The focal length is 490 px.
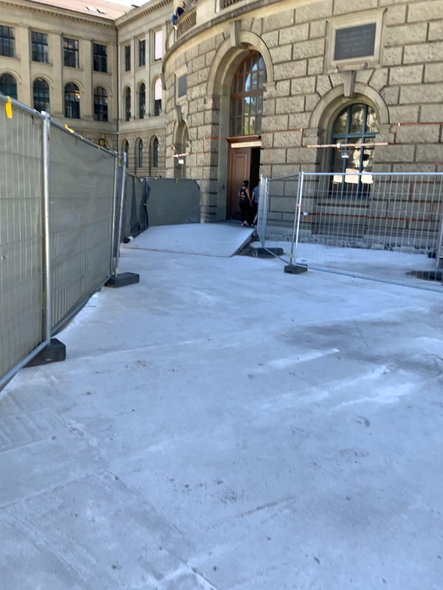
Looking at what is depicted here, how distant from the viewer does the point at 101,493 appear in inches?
92.5

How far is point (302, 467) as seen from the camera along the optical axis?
8.79 ft

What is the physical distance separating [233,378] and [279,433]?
97 centimetres

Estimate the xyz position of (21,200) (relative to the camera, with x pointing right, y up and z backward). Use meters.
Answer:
(-1.41, 0.65, -3.45)

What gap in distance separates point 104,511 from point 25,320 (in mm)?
1971

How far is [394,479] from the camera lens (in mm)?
2611

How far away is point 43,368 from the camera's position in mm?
3900

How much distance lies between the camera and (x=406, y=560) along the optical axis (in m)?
2.02

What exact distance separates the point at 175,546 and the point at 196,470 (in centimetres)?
59

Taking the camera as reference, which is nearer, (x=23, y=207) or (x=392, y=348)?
(x=23, y=207)

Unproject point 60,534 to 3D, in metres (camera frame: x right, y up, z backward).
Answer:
(-0.67, -1.00, -2.05)

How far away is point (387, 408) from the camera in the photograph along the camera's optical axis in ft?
11.7

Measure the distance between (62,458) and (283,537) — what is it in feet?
4.08

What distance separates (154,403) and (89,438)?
621 mm

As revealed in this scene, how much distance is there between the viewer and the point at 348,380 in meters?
4.07

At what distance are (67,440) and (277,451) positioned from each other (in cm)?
121

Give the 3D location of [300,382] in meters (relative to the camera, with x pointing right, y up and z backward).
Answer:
(0.62, -0.72, -3.96)

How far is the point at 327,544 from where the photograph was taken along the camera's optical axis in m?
2.09

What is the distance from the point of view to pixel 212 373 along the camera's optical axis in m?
4.06
